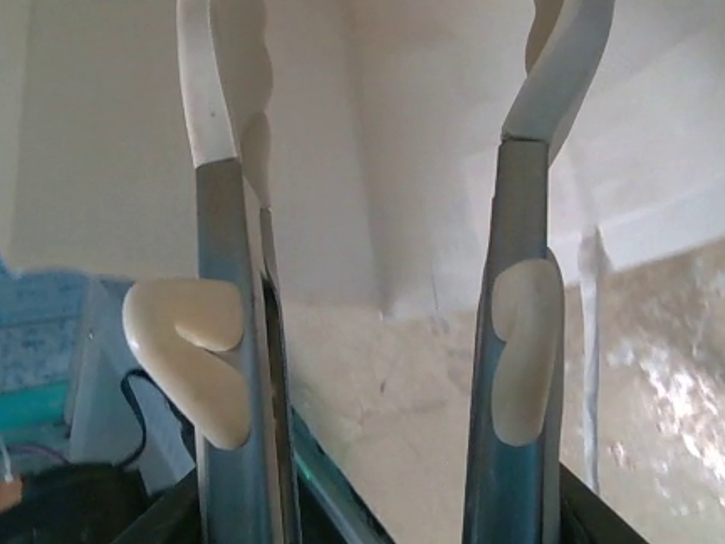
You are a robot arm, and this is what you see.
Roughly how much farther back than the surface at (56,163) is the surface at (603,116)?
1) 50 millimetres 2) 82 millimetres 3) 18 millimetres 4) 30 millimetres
1)
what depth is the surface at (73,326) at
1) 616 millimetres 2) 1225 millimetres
1)
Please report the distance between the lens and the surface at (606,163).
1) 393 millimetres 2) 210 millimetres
2)
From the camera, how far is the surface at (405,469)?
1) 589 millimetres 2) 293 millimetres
2)
